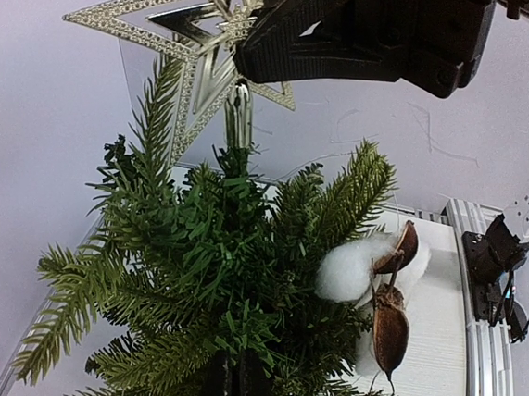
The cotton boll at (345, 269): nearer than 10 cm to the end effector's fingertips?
yes
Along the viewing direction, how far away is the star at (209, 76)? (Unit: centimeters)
9.0 cm from the camera.
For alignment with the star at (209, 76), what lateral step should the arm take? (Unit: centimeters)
Something like 0.8 cm to the left.
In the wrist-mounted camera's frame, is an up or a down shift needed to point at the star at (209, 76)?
Up, in the image.
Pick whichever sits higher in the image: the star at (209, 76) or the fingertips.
The star at (209, 76) is higher in the image.
